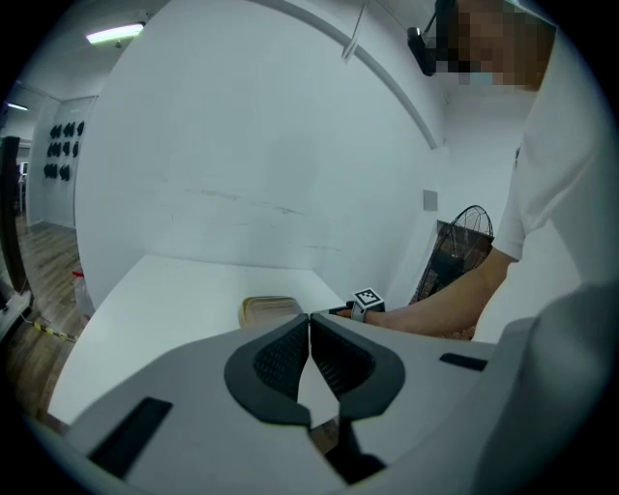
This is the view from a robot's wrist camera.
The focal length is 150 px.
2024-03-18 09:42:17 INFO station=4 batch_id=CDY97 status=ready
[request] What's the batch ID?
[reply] CDY97
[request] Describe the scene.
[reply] A fisheye view looks past a gripper's dark jaws toward a white table against a white wall, with a shallow container on the table. A person in a white top stands at the right, wearing a wrist device with a black-and-white square marker. To the left, a room with a wood-look floor has rows of dark items hung on its wall.
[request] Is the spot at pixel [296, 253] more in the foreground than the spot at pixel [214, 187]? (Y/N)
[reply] N
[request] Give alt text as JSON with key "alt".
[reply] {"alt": "Fisheye view from a gripper of a white table with a shallow container, and a person in a white top reaching in from the right"}
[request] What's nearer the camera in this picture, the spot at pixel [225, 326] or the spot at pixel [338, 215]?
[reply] spot at pixel [225, 326]
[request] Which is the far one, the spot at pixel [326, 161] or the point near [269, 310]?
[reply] spot at pixel [326, 161]
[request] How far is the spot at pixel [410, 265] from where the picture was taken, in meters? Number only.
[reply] 1.367
